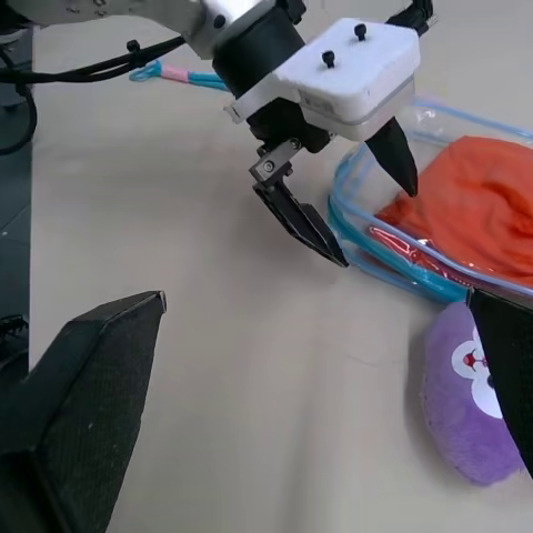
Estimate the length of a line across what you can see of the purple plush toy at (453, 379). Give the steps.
Physical size ≈ 7.9 cm
Edge pixels: (434, 324), (489, 483)
Size in pixels = √((489 - 434)² + (483 - 324)²) = 168 px
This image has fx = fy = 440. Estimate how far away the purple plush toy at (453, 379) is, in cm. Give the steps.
Distance from the camera = focal length · physical size / size in pixels = 440 · 7.9 / 168 = 20.7 cm
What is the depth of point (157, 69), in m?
0.465
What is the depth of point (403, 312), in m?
0.275
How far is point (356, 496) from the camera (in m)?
0.204
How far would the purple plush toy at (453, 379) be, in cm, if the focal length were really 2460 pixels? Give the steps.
Distance from the camera = focal length · physical size / size in pixels = 2460 · 7.9 / 168 = 115.7 cm
